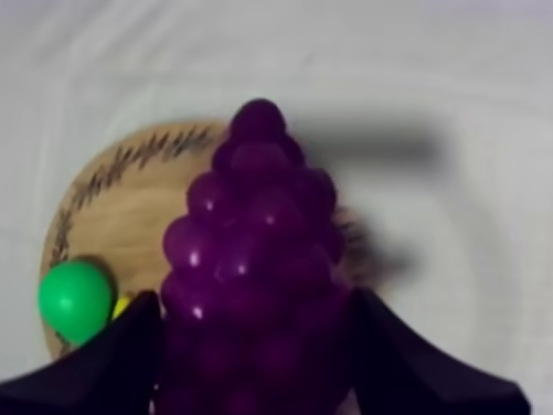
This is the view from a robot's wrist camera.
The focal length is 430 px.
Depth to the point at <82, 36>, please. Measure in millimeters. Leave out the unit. 382
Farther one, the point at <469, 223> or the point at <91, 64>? point at <91, 64>
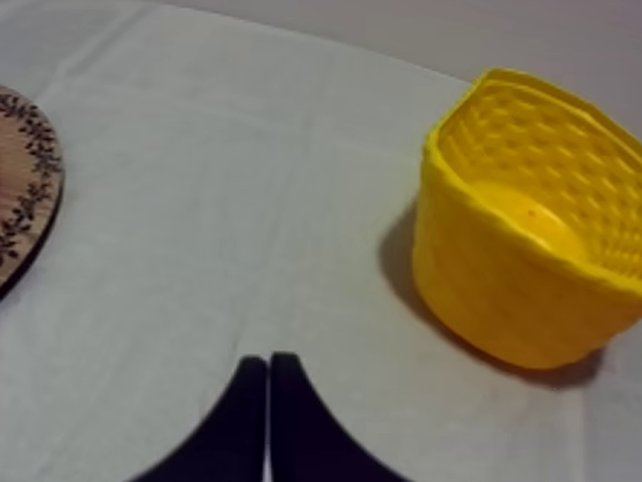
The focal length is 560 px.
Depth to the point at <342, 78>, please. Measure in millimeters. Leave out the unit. 560
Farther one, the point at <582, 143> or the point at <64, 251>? point at <582, 143>
